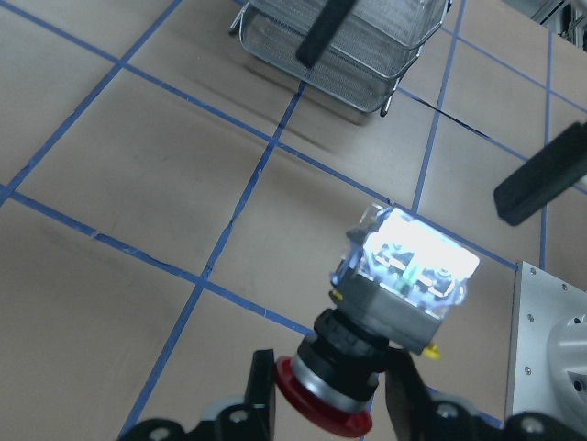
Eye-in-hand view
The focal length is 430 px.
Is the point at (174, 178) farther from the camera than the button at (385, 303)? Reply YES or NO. YES.
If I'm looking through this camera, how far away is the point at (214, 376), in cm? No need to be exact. Approximately 46 cm.
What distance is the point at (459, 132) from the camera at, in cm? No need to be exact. It's roughly 77 cm from the lens.
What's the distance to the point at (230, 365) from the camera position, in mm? 475 mm from the camera.
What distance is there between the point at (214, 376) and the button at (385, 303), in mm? Around 380 mm.
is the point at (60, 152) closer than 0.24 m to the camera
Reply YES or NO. NO.
